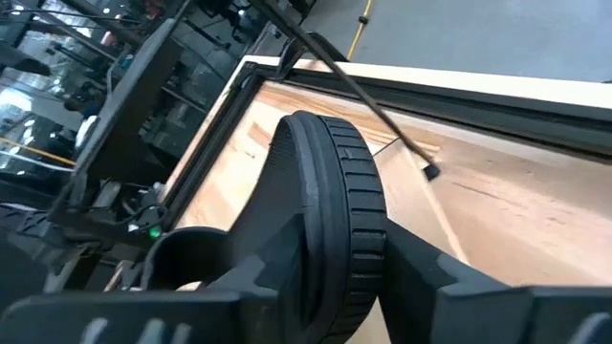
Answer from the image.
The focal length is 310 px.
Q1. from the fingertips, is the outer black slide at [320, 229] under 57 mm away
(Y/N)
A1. Y

